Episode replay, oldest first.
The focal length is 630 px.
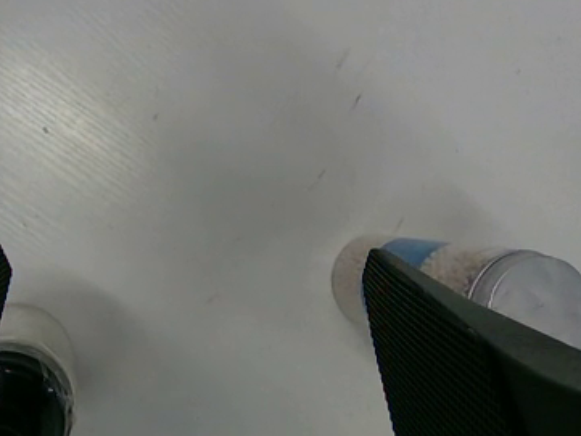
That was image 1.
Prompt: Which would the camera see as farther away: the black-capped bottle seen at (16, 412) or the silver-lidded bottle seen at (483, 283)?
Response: The silver-lidded bottle.

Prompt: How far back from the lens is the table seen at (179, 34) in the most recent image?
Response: Roughly 36.8 centimetres.

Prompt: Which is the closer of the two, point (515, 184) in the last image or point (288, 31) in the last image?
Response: Point (288, 31) in the last image.

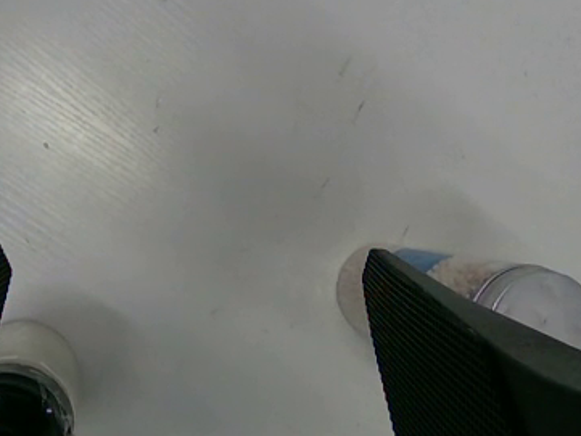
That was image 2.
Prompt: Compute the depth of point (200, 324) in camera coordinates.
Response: Roughly 37.7 centimetres.

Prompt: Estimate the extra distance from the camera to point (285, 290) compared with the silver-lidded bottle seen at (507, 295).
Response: Roughly 12.2 centimetres.

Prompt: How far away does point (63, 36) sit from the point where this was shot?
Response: Roughly 34.6 centimetres.

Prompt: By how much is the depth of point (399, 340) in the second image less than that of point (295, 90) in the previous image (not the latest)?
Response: 26.6 centimetres.

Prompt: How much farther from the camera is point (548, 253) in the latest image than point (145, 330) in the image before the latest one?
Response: 8.7 centimetres.

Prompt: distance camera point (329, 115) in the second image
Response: Roughly 39.9 centimetres.

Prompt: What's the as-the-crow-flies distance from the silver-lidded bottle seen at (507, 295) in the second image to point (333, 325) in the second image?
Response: Roughly 15.1 centimetres.

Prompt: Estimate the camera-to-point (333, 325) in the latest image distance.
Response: Roughly 40.5 centimetres.

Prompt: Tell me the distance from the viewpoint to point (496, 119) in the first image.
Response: Roughly 44.6 centimetres.

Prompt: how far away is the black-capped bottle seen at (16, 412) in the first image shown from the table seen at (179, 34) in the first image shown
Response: Roughly 23.3 centimetres.

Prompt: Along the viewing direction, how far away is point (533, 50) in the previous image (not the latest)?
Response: Roughly 45.6 centimetres.

